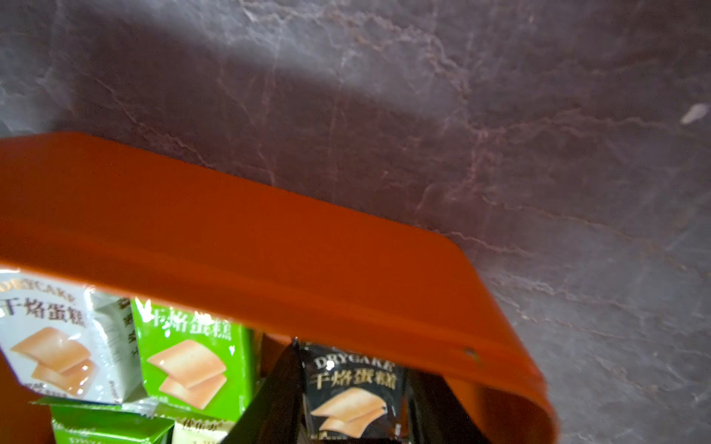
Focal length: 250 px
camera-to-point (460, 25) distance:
0.079 metres
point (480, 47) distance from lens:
0.081 metres
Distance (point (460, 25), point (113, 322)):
0.153 metres
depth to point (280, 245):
0.068 metres
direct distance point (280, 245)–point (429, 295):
0.042 metres
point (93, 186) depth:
0.067 metres
